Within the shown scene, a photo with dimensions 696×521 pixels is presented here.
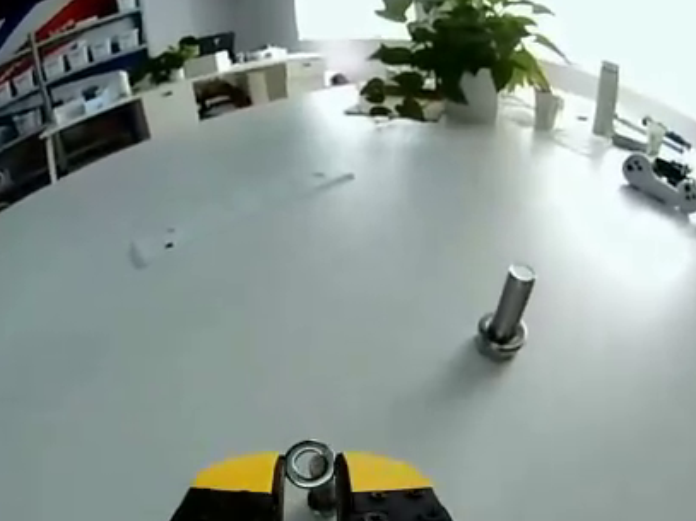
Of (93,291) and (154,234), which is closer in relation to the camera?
(93,291)

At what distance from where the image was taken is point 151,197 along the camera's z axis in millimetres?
494

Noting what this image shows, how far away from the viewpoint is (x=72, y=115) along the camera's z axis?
6.998 ft

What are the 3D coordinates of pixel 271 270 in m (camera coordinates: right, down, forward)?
(-0.071, 0.009, 0.328)

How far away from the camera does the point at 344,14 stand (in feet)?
9.827

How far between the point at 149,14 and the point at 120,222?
4509mm

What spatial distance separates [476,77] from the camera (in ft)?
2.190

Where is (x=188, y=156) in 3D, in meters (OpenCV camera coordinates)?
(-0.306, -0.213, 0.643)

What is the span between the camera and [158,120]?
2322 millimetres

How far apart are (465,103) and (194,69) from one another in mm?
2724

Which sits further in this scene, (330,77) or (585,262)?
(330,77)

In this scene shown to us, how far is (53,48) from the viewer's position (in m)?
2.660

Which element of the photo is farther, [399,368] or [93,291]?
[93,291]

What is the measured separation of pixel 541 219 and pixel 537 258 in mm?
93

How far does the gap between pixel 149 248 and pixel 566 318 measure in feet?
1.428

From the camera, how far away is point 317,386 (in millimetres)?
225

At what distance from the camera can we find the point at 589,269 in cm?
32.3

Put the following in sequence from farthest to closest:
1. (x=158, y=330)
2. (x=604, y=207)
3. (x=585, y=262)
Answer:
(x=604, y=207)
(x=585, y=262)
(x=158, y=330)

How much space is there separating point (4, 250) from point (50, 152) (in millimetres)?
2590

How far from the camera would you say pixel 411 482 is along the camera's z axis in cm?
8.4

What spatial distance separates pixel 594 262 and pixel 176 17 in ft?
16.014

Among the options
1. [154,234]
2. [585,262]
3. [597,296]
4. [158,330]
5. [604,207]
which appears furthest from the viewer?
[604,207]

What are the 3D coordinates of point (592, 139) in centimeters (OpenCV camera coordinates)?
(66.1, -33.5, 76.4)
